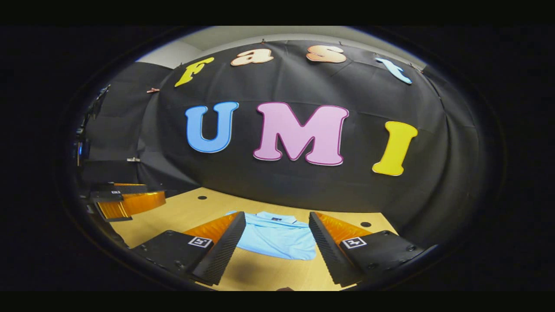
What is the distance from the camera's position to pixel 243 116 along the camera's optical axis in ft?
1.74

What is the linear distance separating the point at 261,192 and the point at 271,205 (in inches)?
5.44

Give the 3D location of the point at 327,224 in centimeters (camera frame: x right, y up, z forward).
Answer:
(4.9, -6.5, 11.1)

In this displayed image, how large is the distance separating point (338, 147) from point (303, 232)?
1.443 feet

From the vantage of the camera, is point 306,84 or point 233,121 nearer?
point 306,84

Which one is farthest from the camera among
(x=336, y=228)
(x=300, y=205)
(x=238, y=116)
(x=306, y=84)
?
(x=300, y=205)

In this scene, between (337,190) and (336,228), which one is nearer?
(336,228)

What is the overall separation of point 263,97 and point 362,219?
0.86m

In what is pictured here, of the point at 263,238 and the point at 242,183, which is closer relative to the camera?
the point at 263,238

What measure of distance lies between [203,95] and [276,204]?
813 mm

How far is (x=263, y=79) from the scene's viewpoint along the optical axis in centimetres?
45.0

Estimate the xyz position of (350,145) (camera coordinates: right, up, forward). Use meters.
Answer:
(0.307, 0.098, 0.481)

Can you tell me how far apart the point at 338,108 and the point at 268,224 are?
0.65 meters

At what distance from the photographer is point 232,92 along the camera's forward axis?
0.49m

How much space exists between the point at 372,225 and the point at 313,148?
1.888 ft

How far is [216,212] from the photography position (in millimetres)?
581

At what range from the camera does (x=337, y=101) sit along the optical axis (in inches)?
16.90

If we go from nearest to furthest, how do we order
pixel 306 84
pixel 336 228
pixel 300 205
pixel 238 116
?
pixel 336 228
pixel 306 84
pixel 238 116
pixel 300 205

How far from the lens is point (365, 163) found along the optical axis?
1.607 feet

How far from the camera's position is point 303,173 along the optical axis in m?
0.57

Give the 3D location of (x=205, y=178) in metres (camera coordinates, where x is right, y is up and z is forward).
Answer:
(-0.453, -0.085, 0.731)

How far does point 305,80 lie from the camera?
1.388 ft

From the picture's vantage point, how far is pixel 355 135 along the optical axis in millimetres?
462
